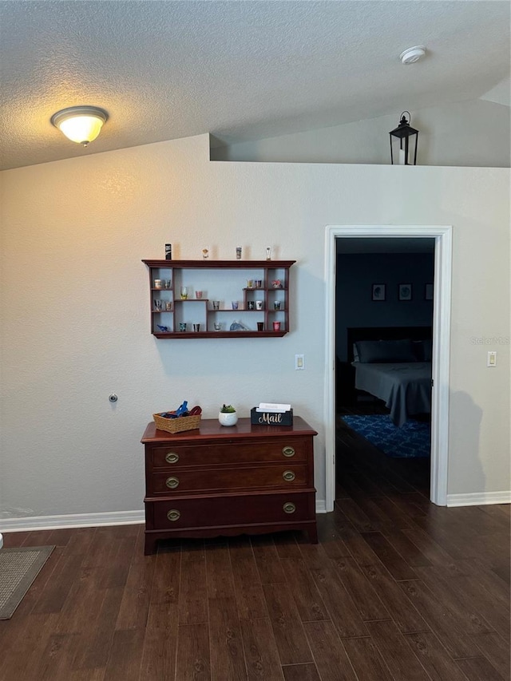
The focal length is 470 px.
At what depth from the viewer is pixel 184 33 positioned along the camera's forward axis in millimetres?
2090

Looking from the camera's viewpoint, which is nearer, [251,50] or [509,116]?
[251,50]

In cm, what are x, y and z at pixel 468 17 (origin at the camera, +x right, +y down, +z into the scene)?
(107, -163, 237)

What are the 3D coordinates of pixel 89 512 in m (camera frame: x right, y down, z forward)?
(-1.20, 1.24, 3.39)

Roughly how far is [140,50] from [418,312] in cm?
702

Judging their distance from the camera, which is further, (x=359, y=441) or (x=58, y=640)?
(x=359, y=441)

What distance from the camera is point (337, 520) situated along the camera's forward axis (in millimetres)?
3436

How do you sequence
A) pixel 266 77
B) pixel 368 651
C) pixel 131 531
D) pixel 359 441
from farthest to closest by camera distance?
pixel 359 441 → pixel 131 531 → pixel 266 77 → pixel 368 651

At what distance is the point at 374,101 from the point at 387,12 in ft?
3.91

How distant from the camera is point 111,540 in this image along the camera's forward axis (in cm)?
317

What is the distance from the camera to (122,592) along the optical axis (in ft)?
8.45

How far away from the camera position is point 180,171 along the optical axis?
11.0ft

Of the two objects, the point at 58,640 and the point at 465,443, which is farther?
the point at 465,443

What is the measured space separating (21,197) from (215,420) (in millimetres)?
2048

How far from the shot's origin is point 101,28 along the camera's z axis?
1957 mm

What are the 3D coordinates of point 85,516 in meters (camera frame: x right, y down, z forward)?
(-1.22, 1.27, 3.38)

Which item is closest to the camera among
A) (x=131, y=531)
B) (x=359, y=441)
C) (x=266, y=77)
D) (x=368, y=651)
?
(x=368, y=651)

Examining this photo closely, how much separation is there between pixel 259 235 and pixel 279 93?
93 centimetres

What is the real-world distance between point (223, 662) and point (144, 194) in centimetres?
282

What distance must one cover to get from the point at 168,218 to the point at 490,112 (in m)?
2.74

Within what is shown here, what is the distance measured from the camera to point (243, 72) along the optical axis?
2545mm

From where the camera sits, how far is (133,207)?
3311mm

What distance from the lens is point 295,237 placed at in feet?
11.3
